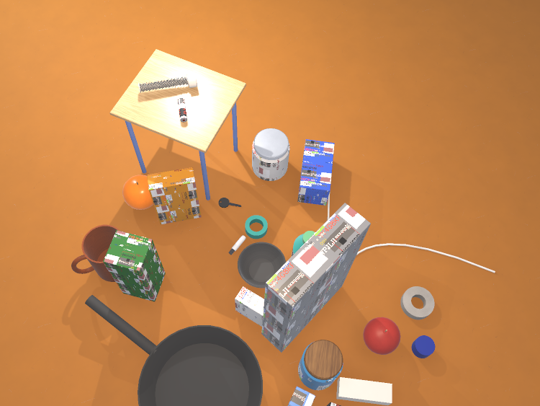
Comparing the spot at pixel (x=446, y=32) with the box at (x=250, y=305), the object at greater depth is the spot at pixel (x=446, y=32).
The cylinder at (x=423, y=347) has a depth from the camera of 1118 mm.
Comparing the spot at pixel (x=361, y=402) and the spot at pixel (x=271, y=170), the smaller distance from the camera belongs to the spot at pixel (x=361, y=402).
